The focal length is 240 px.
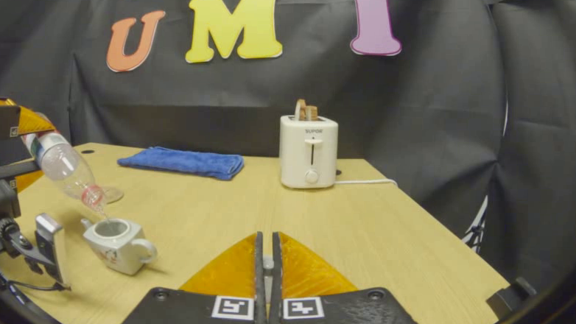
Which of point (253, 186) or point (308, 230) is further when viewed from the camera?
point (253, 186)

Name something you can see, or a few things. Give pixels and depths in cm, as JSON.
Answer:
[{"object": "wooden table", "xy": [387, 242], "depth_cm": 30.4}, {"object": "folded blue cloth", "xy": [184, 163], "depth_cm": 59.9}, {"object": "white toaster", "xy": [309, 151], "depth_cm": 50.0}]

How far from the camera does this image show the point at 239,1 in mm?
630

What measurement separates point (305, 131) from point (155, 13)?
888mm

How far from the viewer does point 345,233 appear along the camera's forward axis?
34.1cm

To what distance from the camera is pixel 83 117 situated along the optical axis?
0.843 meters

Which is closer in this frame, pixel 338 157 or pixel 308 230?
pixel 308 230

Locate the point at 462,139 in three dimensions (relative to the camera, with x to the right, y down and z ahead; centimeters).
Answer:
(55.8, -5.5, 59.4)

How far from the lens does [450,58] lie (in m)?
0.534

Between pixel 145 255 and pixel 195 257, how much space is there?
0.070 meters

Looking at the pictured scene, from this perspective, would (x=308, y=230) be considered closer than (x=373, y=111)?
Yes

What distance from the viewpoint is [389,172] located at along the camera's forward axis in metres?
0.732

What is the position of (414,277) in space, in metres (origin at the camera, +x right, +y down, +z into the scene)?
(0.149, 0.161, 0.217)

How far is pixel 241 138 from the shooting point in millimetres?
767

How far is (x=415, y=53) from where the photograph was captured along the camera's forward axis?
22.17 inches

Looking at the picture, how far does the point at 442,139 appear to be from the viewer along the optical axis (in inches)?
24.65

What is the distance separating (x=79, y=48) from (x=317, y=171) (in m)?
1.346

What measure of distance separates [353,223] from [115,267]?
35.3 centimetres
